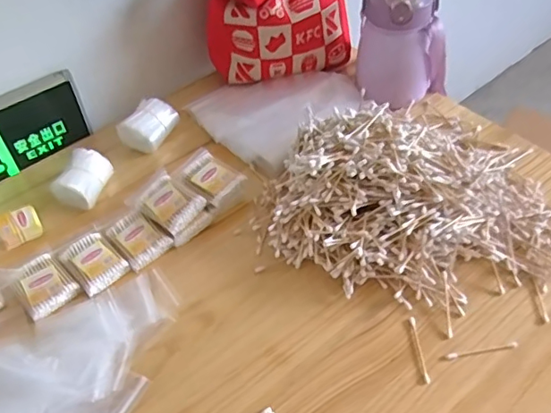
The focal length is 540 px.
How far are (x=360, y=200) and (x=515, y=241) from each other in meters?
0.18

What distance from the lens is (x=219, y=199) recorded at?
0.67 meters

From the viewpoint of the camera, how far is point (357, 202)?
597mm

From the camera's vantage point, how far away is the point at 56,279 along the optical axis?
2.017 feet

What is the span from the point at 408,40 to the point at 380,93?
0.286ft

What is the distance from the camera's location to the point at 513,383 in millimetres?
508

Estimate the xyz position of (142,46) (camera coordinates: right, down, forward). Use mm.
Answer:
(-195, -235, 791)

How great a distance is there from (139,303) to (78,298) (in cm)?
7.3

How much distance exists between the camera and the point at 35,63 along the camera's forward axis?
2.407 feet

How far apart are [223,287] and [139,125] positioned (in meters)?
0.28

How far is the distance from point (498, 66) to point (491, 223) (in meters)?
1.36

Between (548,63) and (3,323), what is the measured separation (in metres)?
1.79

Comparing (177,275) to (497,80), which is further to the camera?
(497,80)

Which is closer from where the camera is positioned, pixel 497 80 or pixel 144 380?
pixel 144 380

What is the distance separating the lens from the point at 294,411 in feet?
1.67

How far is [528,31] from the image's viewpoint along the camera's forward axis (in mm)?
1726

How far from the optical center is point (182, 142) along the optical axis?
0.79 meters

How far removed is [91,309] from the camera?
588 millimetres

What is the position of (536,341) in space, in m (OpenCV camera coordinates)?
(0.259, 0.135, 0.538)

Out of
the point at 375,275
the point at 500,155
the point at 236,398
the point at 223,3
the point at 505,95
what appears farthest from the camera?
the point at 505,95

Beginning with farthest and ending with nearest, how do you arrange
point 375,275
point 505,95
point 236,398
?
point 505,95 → point 375,275 → point 236,398

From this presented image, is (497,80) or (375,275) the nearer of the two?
(375,275)

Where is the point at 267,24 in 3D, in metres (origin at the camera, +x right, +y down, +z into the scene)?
(-0.012, -0.258, 0.764)
